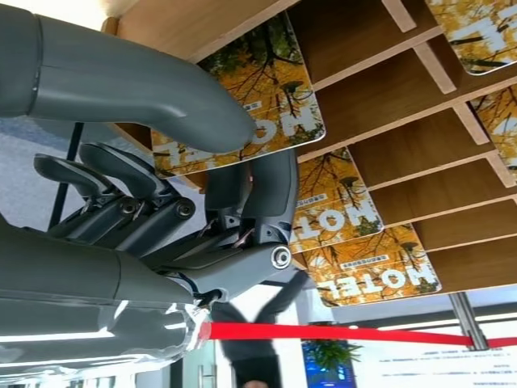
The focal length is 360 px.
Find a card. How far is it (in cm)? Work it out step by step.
Location: (373, 268)
Edge pixels: (318, 287), (426, 255)
Size in the image = √((426 - 318)² + (287 - 255)²) = 113 px
True size ≈ 5.9 cm
Distance = focal length × true size / size in the image = 360 × 5.9 / 113 = 18.8 cm
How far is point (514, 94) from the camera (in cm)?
12.7
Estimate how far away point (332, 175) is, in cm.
16.0
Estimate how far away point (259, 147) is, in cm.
12.5
